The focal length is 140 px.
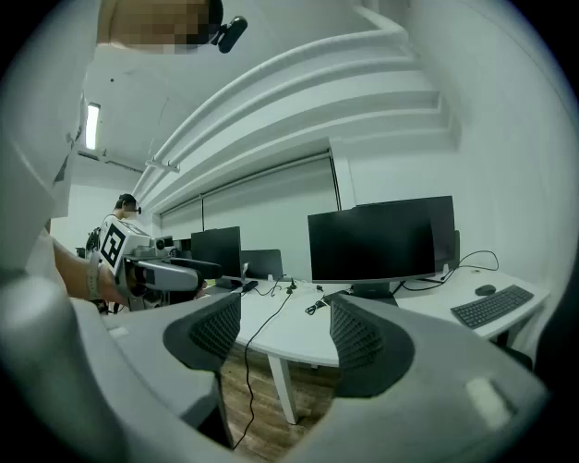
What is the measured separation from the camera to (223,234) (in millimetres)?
863

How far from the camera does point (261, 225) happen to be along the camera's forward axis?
1440 mm

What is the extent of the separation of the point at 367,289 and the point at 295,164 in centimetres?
118.7

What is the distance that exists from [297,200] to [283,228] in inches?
12.07

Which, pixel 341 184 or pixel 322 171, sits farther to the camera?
pixel 322 171

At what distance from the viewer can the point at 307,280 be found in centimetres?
121.5

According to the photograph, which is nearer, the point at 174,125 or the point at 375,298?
the point at 375,298

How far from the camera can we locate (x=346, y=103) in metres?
0.798

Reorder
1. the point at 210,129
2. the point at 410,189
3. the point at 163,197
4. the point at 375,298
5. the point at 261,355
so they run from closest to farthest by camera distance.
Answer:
the point at 261,355 → the point at 375,298 → the point at 410,189 → the point at 210,129 → the point at 163,197

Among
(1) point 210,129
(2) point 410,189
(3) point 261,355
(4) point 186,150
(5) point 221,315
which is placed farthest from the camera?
(4) point 186,150

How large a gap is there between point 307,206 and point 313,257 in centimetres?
68.4

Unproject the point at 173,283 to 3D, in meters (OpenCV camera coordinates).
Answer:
(-0.133, 0.060, 0.128)

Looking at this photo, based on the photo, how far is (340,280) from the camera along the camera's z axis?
1.931 feet

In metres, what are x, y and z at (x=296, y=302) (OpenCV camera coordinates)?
(0.039, 0.377, 0.695)

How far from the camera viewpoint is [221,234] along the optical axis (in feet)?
2.864

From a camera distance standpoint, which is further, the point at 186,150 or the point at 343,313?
the point at 186,150

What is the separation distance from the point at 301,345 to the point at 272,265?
0.710 metres

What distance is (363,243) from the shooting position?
1.839 feet

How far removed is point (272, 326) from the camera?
0.500 m

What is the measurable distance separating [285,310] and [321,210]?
853 millimetres

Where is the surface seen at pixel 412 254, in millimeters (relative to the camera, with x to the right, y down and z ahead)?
(510, 99, 469)

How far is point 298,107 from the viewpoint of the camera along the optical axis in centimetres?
90.1

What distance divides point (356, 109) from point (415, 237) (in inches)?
41.94
